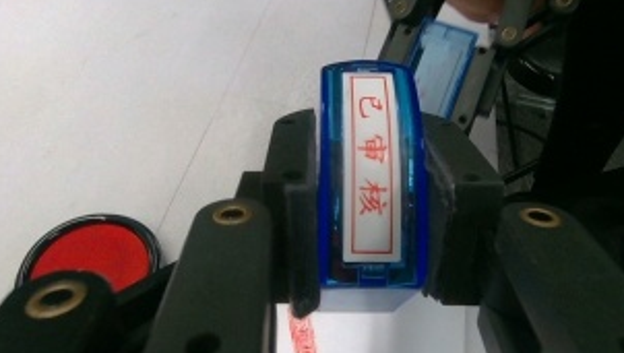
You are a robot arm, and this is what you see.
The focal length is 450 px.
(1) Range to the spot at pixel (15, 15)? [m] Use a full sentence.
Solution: The distance between the lens and the spot at pixel (15, 15) is 0.369 m.
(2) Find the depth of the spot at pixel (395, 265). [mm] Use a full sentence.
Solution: Relative to the camera, the spot at pixel (395, 265) sits at a depth of 87 mm.
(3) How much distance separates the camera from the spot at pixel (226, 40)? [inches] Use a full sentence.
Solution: The spot at pixel (226, 40) is at a depth of 14.5 in.
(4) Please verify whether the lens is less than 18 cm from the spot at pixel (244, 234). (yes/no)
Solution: yes
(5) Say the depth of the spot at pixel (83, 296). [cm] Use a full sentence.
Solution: From the viewpoint of this photo, the spot at pixel (83, 296) is 6.3 cm away.
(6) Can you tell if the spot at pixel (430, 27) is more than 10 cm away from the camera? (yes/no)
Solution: yes
